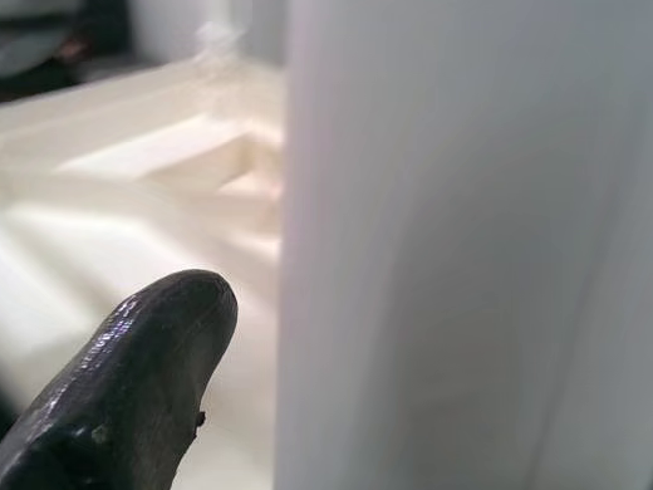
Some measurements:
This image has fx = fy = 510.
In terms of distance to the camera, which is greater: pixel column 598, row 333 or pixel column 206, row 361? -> pixel column 206, row 361
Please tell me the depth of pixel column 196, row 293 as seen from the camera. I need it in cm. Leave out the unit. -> 8.7
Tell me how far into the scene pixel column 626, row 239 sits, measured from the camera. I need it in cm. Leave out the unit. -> 4.7
